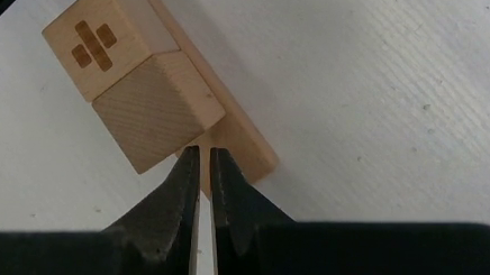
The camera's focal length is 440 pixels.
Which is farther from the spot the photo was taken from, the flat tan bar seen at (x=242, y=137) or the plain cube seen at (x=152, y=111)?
The flat tan bar
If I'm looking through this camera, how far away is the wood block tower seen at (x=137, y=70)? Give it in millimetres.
143 millimetres
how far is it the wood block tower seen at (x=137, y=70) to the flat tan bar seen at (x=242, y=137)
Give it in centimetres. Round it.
5 centimetres
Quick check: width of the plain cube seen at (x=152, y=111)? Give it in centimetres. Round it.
4 centimetres
